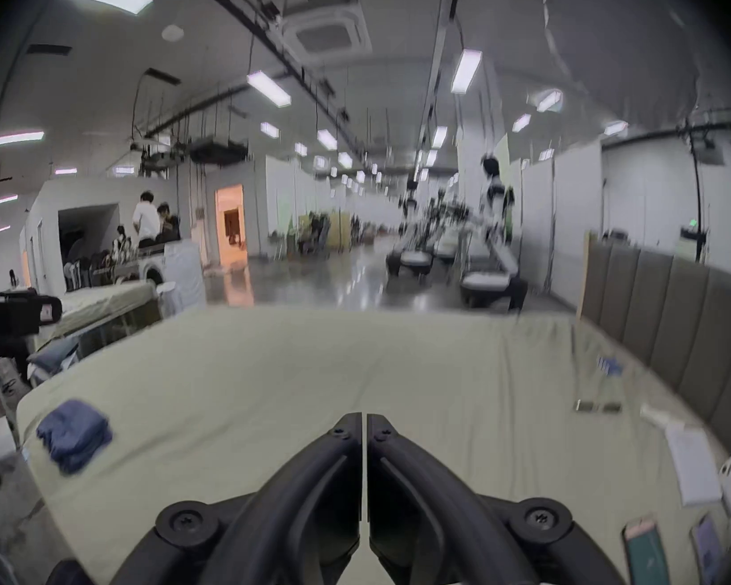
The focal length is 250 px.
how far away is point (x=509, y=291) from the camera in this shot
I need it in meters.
Approximately 2.22 metres
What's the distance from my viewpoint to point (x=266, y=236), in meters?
Approximately 6.97 metres
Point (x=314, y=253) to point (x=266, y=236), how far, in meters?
Approximately 1.51 metres
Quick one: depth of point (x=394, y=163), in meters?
Approximately 7.48 metres
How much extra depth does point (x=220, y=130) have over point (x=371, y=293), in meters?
Approximately 2.83 metres
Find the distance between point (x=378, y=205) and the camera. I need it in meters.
Approximately 7.53 metres
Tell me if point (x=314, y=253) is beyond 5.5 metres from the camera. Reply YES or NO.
YES
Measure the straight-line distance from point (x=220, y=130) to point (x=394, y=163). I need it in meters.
Approximately 5.67 metres
